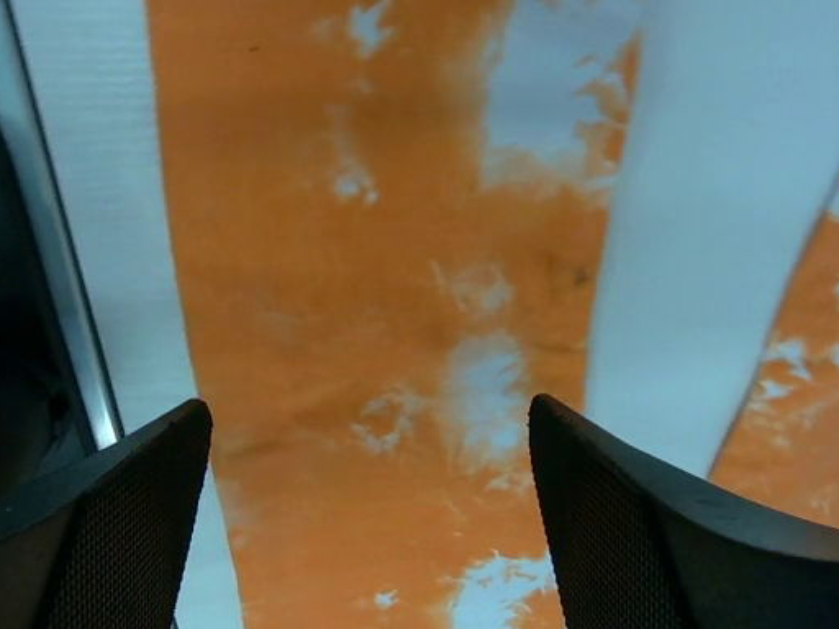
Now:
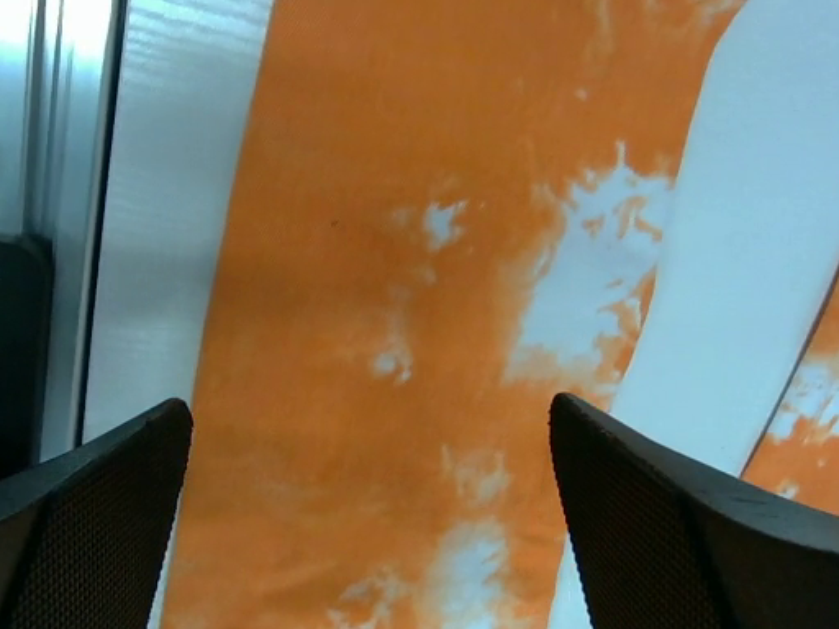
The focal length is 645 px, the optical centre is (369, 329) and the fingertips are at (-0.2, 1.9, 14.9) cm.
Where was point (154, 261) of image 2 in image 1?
[94, 126]
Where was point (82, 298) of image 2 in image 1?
[43, 173]
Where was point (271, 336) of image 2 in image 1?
[223, 176]
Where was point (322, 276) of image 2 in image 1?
[256, 108]
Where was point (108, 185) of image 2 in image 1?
[28, 63]
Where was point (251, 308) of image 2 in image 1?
[197, 153]
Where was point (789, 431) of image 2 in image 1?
out of view
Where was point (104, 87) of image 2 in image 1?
out of view
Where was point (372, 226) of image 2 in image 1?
[294, 45]
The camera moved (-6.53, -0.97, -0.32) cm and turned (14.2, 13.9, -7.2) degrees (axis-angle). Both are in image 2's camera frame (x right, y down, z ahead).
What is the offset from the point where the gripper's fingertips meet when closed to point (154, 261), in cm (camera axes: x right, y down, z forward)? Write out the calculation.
Same point in image 1: (94, 126)
Lens distortion: small
Without the rotation = (94, 126) rotated by (-14.2, -13.9, 7.2) degrees = (-72, 231)
Disparity in x = -72 - 154 = -226 px
Pixels from centre = -72 - 369 = -441 px
Depth = (focal length × move right - pixels from centre × move ahead) / disparity = (645 × (-6.53) - (-441) × (-0.32)) / (-226) = (-4211.85 - 141.12) / (-226) = -4352.97 / (-226) = 19.3 cm
Right of the camera = (x - centre x) × depth / focal length = (154 - 369) × 19.3 / 645 = -6.4 cm
Down from the camera = (y - centre y) × depth / focal length = (261 - 329) × 19.3 / 645 = -2.0 cm
From the fingertips = (right, down, depth) - fingertips = (-6.4, -2.0, 19.3) - (-0.2, 1.9, 14.9) = (-6.2, -3.9, 4.4) cm
Between the fingers? no
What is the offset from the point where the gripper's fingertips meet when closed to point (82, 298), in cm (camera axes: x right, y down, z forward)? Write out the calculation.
Same point in image 1: (43, 173)
Lens distortion: small
Without the rotation = (43, 173) rotated by (-14.2, -13.9, 7.2) degrees = (-150, 269)
Disparity in x = -150 - 82 = -232 px
Pixels from centre = -150 - 369 = -519 px
Depth = (focal length × move right - pixels from centre × move ahead) / disparity = (645 × (-6.53) - (-519) × (-0.32)) / (-232) = (-4211.85 - 166.08) / (-232) = -4377.93 / (-232) = 18.9 cm
Right of the camera = (x - centre x) × depth / focal length = (82 - 369) × 18.9 / 645 = -8.4 cm
Down from the camera = (y - centre y) × depth / focal length = (298 - 329) × 18.9 / 645 = -0.9 cm
From the fingertips = (right, down, depth) - fingertips = (-8.4, -0.9, 18.9) - (-0.2, 1.9, 14.9) = (-8.2, -2.8, 4.0) cm
Between the fingers? no
